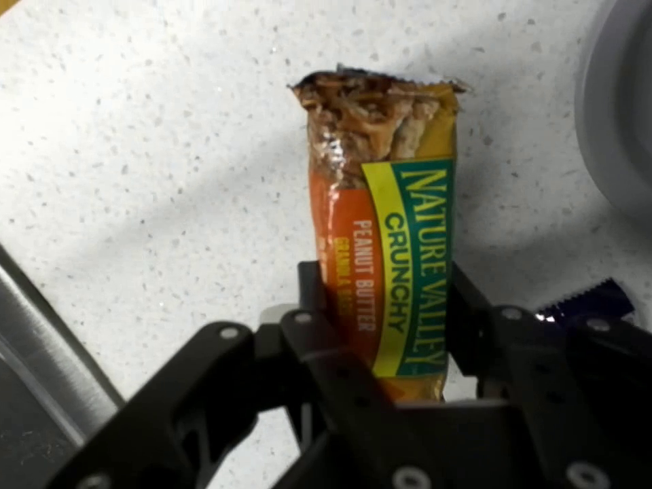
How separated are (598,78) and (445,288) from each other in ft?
0.271

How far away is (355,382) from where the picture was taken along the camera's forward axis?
94mm

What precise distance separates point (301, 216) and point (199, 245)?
0.047m

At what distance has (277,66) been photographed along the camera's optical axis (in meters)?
0.182

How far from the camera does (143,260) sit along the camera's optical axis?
216 mm

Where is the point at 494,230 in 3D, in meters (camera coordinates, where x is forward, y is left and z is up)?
(0.199, -0.065, 0.005)

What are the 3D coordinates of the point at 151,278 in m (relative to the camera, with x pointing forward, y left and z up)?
(0.219, 0.079, -0.016)

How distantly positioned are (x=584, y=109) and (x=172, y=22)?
145 millimetres

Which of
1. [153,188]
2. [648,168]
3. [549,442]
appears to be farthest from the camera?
[153,188]

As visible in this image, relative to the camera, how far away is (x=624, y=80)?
163 millimetres

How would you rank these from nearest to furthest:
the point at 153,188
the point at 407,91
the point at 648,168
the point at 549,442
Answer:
1. the point at 549,442
2. the point at 407,91
3. the point at 648,168
4. the point at 153,188

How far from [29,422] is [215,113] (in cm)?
20.3

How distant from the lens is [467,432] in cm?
9.0

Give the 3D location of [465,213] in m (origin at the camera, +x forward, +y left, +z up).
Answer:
(0.197, -0.054, 0.012)

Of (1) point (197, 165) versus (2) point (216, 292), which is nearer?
(1) point (197, 165)

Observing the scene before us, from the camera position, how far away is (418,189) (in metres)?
0.135

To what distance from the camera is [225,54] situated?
0.182 meters

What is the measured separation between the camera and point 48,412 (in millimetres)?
254

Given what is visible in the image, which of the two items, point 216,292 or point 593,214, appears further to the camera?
point 216,292

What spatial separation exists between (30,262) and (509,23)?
0.729 feet

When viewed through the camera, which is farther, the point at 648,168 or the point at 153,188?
the point at 153,188

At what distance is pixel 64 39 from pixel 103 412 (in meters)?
0.179

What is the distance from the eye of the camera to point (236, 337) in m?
0.118
